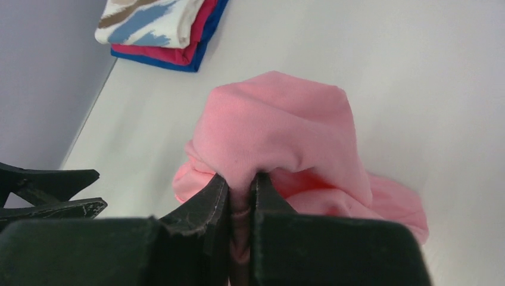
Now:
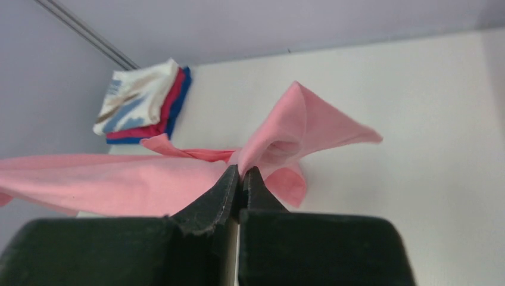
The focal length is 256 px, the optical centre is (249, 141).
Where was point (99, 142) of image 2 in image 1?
[101, 51]
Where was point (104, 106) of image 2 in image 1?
[109, 3]
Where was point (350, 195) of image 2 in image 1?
[439, 210]
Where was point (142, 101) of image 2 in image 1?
[167, 11]
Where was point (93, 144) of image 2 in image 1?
[91, 49]
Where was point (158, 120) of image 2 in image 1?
[187, 44]
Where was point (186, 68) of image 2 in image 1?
out of view
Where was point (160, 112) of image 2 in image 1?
[191, 32]
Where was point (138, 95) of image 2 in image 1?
[161, 0]
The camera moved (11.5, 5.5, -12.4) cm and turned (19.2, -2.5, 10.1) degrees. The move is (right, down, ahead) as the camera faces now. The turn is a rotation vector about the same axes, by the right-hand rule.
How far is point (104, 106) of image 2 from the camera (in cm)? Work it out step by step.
Match in image 1: (109, 3)
Lens distortion: small
With the camera's turn undone = (109, 3) rotated by (-19.2, 2.5, -10.1) degrees = (123, 123)
Shift in x = 123 − 104 = 19 px
Pixels from centre = 123 − 249 = -126 px
Depth = (focal length × move right − pixels from centre × move ahead) / shift = (256 × 11.5 − (-126) × (-12.4)) / 19 = (2944 − 1562.4) / 19 = 1381.6 / 19 = 72.7 cm
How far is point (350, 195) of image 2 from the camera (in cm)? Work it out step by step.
Match in image 1: (439, 210)
Lens distortion: small
With the camera's turn undone = (439, 210) rotated by (-19.2, 2.5, -10.1) degrees = (506, 275)
Shift in x = 506 − 350 = 156 px
Pixels from centre = 506 − 249 = 257 px
Depth = (focal length × move right − pixels from centre × move ahead) / shift = (256 × 11.5 − 257 × (-12.4)) / 156 = (2944 − (-3186.8)) / 156 = 6130.8 / 156 = 39.3 cm
